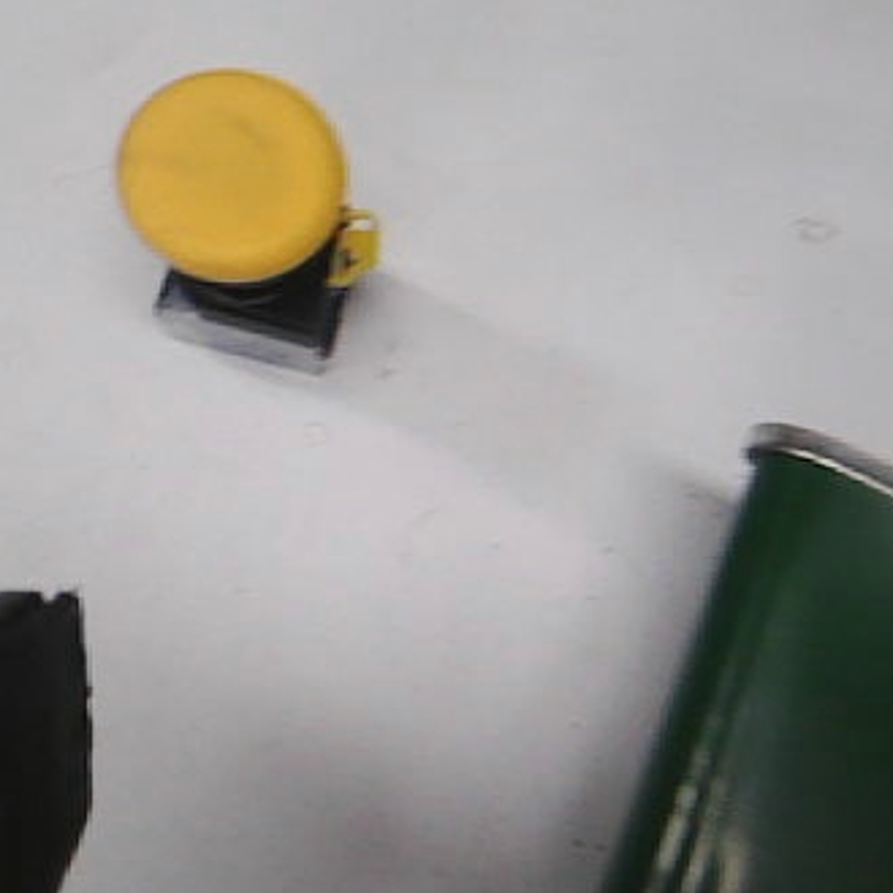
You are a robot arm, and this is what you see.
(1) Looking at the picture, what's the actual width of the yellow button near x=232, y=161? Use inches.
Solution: 1.5 in.
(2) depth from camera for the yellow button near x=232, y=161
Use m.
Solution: 0.224 m.
